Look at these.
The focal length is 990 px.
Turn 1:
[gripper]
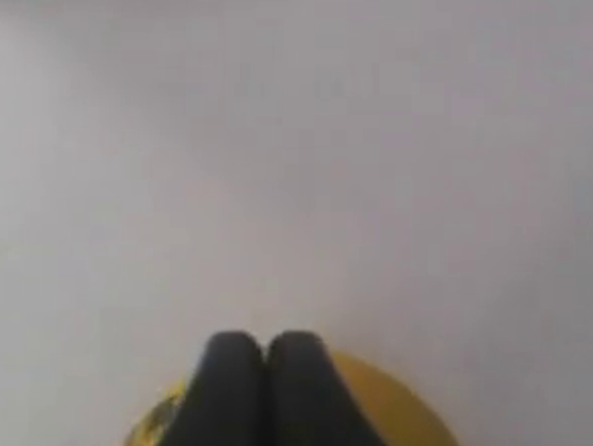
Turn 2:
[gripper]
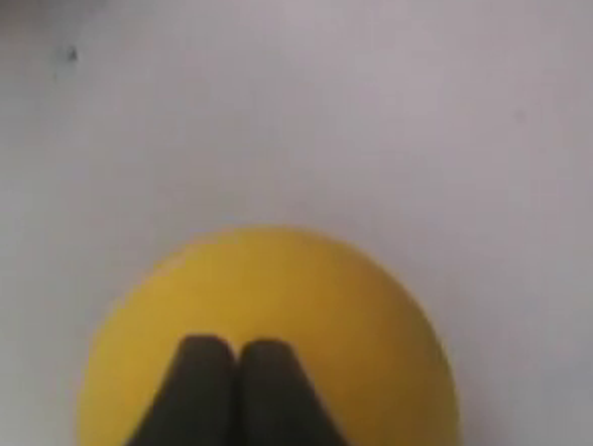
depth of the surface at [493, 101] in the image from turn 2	206 mm.
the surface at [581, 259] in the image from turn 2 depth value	202 mm.
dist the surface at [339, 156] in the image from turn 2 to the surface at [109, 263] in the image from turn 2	51 mm.
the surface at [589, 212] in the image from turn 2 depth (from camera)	204 mm.
